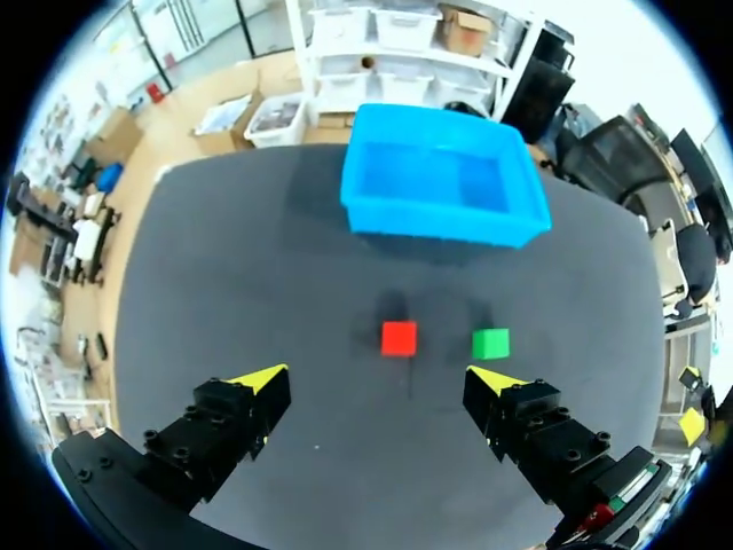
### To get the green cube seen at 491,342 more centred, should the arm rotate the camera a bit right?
Yes.

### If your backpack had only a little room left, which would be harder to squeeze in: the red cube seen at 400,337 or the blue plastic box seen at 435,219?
The blue plastic box.

